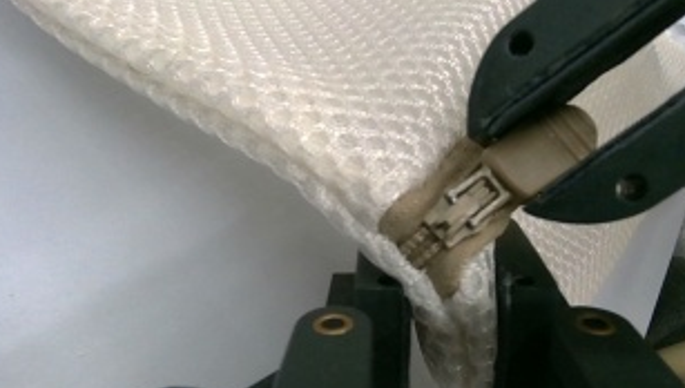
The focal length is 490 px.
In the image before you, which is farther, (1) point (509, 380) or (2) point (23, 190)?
(2) point (23, 190)

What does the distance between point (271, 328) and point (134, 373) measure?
0.027 metres

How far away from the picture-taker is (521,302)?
66mm

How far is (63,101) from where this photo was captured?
11.0 centimetres

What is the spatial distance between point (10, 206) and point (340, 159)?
0.213 ft

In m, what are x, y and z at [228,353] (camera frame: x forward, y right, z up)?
(0.099, -0.023, -0.032)

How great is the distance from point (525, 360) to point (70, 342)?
7.8 centimetres

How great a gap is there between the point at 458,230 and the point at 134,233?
0.067 metres

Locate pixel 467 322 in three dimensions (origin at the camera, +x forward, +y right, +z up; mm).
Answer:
(74, 20, -20)

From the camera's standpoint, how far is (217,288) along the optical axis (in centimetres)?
10.4

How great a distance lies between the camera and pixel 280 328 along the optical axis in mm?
106

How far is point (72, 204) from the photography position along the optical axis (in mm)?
101

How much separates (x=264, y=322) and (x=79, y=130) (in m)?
0.057

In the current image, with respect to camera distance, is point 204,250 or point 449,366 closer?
point 449,366

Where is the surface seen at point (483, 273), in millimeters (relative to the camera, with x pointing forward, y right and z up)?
(75, 23, -13)

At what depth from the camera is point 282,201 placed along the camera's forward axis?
120 mm

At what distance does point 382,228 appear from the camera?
76 millimetres

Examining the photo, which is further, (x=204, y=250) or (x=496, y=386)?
(x=204, y=250)

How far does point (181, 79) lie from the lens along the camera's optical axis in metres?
0.086

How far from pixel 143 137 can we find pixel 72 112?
0.015 meters

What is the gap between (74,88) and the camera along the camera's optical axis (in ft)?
0.369
